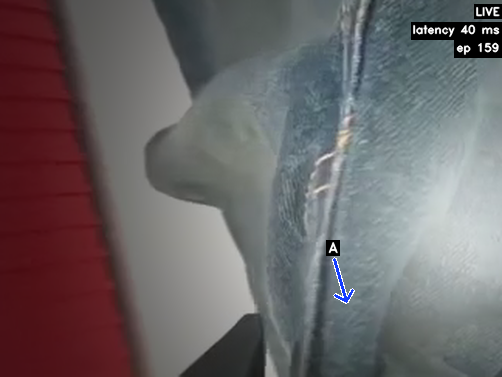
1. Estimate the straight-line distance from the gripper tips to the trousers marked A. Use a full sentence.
The separation between the fingertips and the trousers marked A measures 31 millimetres.
